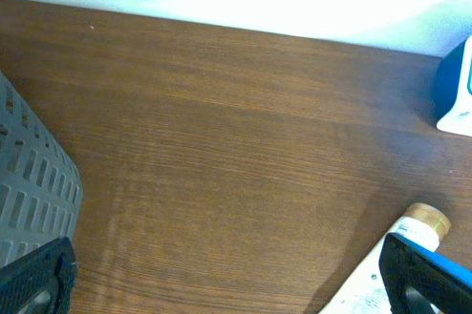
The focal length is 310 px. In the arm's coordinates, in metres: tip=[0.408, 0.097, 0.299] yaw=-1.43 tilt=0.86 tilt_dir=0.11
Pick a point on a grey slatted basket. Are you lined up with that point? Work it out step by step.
Grey slatted basket: at (3, 189)
Going straight down, the gripper lands at: (219, 269)
Gap right in the image ≈ -0.160 m
Gap up in the image ≈ 0.049 m
Image right, in the arm's axes = (cos(yaw), sin(yaw)) = (cos(-1.43), sin(-1.43)) = (0.140, -0.990)
Image up, in the arm's axes = (-sin(yaw), cos(yaw)) = (0.990, 0.140)
Move = gap right × image right + gap up × image up = -0.160 × (0.140, -0.990) + 0.049 × (0.990, 0.140) = (0.026, 0.165) m
Target = tip + move = (0.408, 0.097) + (0.026, 0.165) = (0.434, 0.262) m
Length of the move = √(0.026² + 0.165²) = 0.167 m
Lined up (within 0.02 m)? 0.167 ≥ 0.02, so no
